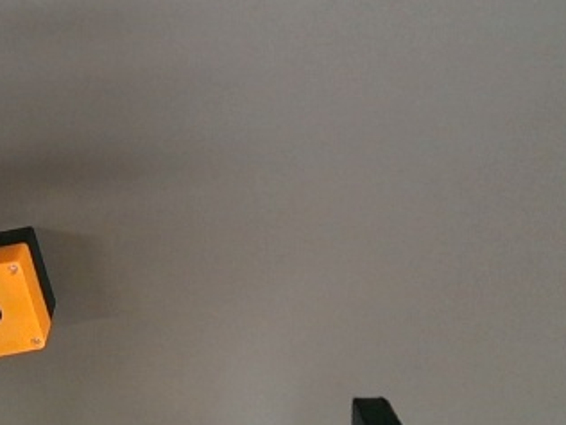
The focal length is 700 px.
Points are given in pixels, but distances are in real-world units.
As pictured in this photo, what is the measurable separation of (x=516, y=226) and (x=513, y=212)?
0.048ft

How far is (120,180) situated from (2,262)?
0.369 ft

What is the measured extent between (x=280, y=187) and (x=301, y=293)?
102 millimetres

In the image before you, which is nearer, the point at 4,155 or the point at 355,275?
the point at 4,155

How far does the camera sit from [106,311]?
23.42 inches

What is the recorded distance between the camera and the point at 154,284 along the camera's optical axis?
591 mm

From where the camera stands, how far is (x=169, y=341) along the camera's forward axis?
0.617 m

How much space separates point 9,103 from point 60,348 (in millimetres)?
226

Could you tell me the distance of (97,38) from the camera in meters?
0.500

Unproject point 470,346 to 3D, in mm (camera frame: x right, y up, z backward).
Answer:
(168, -121, -668)

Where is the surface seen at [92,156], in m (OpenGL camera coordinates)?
(-0.152, 0.044, -0.537)

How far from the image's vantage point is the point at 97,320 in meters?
0.598

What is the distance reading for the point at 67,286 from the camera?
57.9cm

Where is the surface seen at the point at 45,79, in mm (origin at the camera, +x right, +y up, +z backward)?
(-181, 101, -506)

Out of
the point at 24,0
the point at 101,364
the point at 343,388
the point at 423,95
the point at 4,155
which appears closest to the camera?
the point at 24,0

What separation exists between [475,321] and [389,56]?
0.858 feet

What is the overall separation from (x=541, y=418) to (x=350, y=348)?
211 millimetres

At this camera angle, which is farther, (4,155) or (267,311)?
(267,311)

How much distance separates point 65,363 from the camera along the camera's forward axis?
0.611 metres

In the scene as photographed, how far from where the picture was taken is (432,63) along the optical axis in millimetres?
551

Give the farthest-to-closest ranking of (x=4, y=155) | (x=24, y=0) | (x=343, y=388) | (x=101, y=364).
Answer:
1. (x=343, y=388)
2. (x=101, y=364)
3. (x=4, y=155)
4. (x=24, y=0)

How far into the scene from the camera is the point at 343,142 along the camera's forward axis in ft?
1.858
